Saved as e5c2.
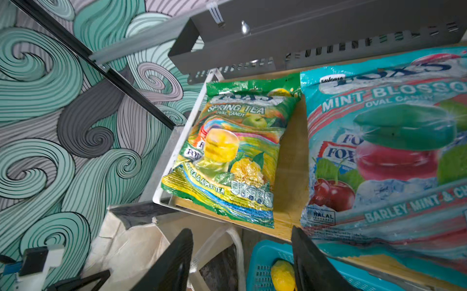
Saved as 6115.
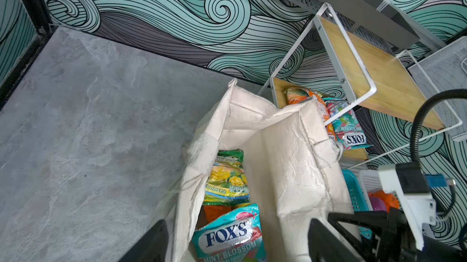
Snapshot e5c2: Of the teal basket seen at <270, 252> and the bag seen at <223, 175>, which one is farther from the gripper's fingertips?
The teal basket.
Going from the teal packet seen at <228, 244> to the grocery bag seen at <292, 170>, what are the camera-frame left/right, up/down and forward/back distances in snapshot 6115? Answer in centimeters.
Right 11.2 cm, up 12.3 cm, back 0.2 cm.
